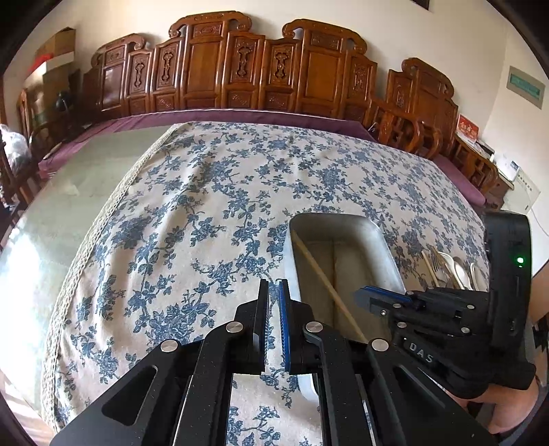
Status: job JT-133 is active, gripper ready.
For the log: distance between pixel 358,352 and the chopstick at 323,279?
18.3 cm

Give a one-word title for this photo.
Tidying

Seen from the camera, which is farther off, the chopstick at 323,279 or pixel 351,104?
pixel 351,104

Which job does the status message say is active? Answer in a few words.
JT-133

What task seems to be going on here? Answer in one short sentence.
Utensils are being moved between the table and a grey container.

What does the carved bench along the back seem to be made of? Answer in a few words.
Brown wood

